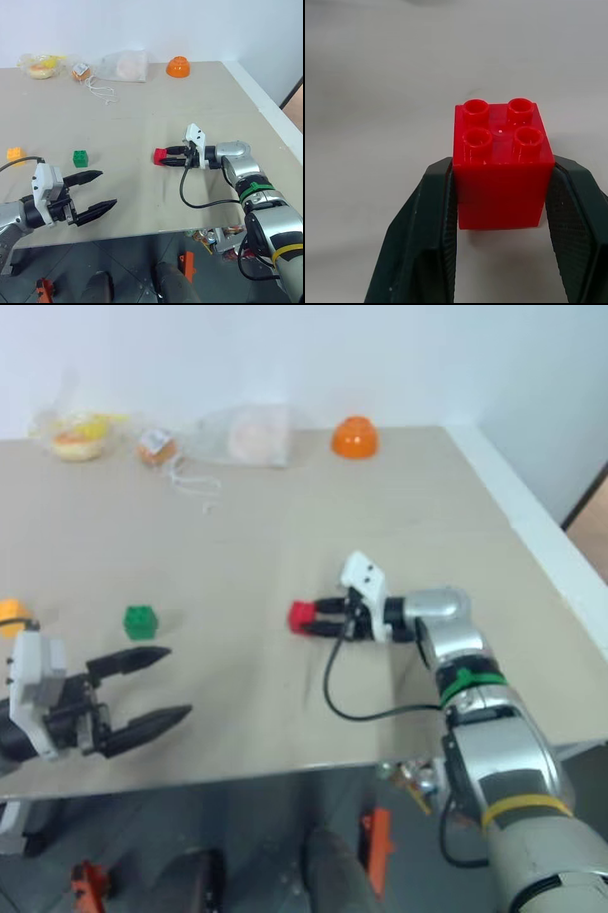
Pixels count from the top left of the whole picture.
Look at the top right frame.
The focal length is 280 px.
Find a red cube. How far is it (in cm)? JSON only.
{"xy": [501, 169], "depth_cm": 8.1}
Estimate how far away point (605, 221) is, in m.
0.062
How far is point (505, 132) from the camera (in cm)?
9.0
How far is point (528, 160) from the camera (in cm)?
8.0
